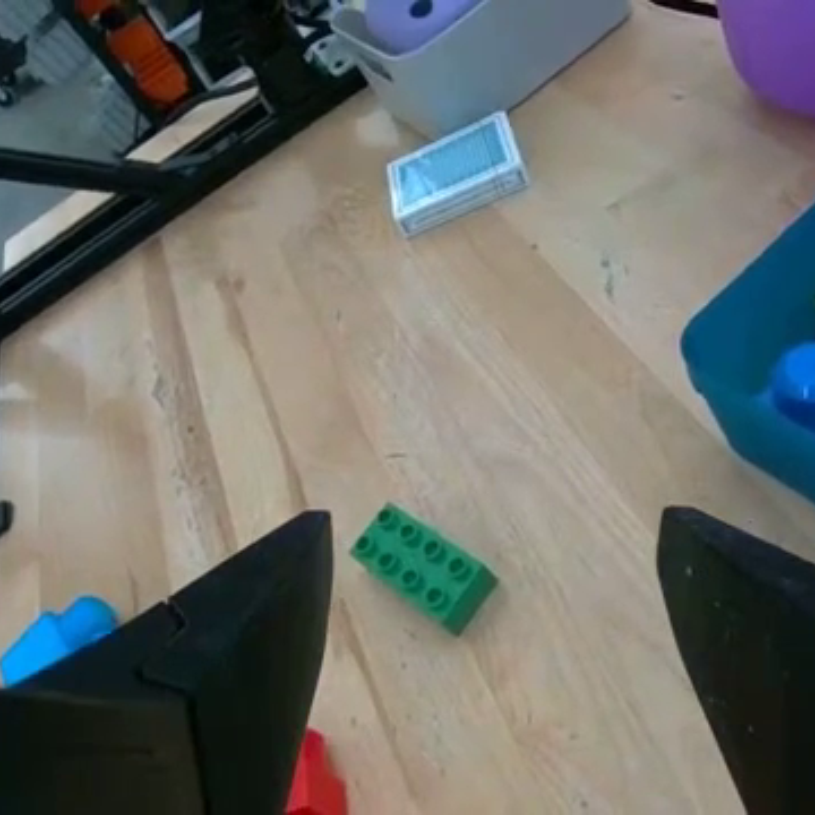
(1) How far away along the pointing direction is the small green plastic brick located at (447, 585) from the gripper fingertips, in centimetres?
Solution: 17.4 centimetres
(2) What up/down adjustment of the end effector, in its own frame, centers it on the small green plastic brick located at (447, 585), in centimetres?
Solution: 12.6 centimetres down
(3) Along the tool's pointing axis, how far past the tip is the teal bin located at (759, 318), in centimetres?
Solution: 19.6 centimetres
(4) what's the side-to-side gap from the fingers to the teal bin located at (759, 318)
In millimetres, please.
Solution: 126 millimetres right
